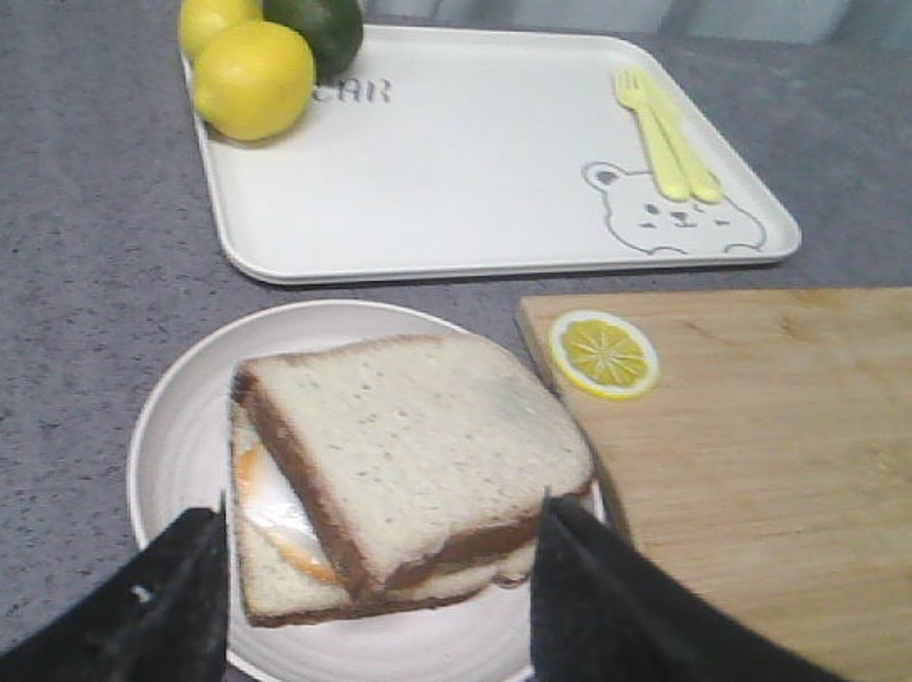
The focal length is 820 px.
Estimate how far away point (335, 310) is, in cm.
40.0
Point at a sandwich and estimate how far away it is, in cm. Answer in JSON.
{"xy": [397, 460], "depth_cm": 31.6}
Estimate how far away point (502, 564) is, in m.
0.337
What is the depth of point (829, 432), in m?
0.420
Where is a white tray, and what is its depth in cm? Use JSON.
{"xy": [467, 151], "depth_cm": 55.4}
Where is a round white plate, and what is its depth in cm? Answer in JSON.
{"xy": [449, 659], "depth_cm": 31.9}
